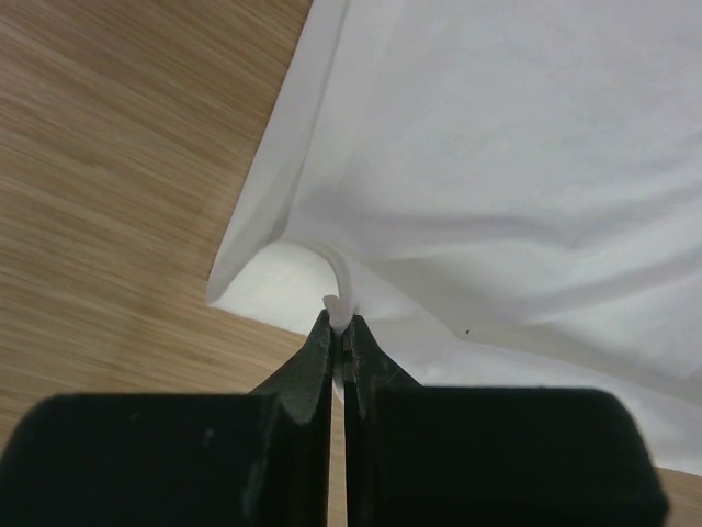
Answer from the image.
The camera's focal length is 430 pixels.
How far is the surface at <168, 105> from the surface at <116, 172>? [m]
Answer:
My estimate is 0.041 metres.
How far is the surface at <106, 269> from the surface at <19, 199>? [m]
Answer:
My estimate is 0.049 metres.
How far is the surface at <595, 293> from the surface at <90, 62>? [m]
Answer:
My estimate is 0.304 metres.
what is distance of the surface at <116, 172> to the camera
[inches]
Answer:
The depth is 7.7 inches.
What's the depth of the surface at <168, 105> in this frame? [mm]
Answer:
Approximately 183 millimetres.
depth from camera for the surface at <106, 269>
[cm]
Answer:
Around 22.0 centimetres.
